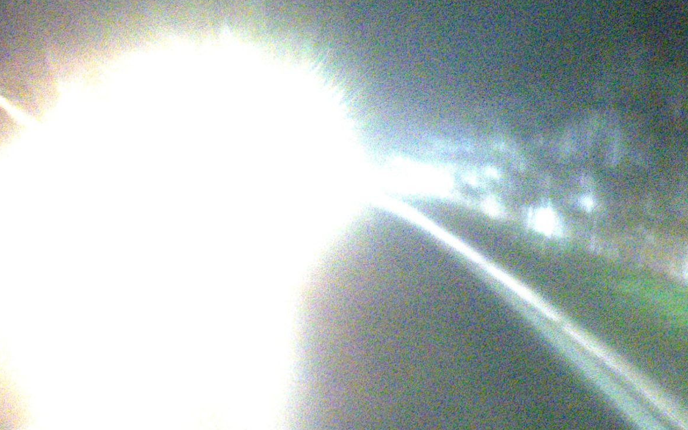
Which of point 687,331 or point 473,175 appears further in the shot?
point 473,175

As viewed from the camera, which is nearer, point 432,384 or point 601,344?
point 432,384

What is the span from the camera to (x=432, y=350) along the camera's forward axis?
15.4 meters

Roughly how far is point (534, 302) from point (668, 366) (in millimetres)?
6950

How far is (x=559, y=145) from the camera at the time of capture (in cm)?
3289

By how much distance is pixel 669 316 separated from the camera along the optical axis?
1600cm

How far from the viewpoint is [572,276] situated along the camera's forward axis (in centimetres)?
2160

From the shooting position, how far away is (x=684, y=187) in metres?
19.9

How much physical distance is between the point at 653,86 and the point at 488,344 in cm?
801

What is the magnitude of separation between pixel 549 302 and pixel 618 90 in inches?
283

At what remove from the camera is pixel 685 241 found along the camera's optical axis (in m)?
19.4

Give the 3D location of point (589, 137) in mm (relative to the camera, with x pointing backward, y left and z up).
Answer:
(-29142, -3556, 1112)

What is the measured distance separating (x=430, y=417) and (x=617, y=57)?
55.6ft

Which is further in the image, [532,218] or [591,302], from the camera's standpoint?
[532,218]

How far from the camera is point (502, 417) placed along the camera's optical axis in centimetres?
1151

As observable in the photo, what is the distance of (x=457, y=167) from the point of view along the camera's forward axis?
5310cm

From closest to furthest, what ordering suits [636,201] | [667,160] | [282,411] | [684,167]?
[282,411] → [684,167] → [667,160] → [636,201]

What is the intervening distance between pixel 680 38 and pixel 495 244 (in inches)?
351

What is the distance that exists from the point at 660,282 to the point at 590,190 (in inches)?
359

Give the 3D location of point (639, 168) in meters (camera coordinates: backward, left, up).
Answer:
(-23.51, -3.47, 0.54)

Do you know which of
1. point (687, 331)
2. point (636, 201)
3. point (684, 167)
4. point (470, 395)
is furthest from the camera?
point (636, 201)

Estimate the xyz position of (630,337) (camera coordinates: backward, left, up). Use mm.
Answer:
(-15276, -2179, -924)

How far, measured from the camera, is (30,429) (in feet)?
35.7
